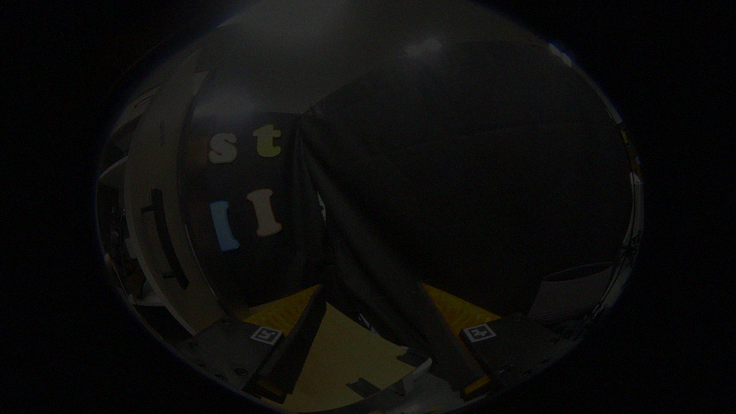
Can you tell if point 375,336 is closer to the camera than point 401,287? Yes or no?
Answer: yes
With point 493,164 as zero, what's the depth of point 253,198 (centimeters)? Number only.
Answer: 46.7
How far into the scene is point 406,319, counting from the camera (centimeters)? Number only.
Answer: 75.2
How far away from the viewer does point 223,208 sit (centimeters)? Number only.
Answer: 74.8
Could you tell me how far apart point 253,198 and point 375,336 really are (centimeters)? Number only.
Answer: 99.8
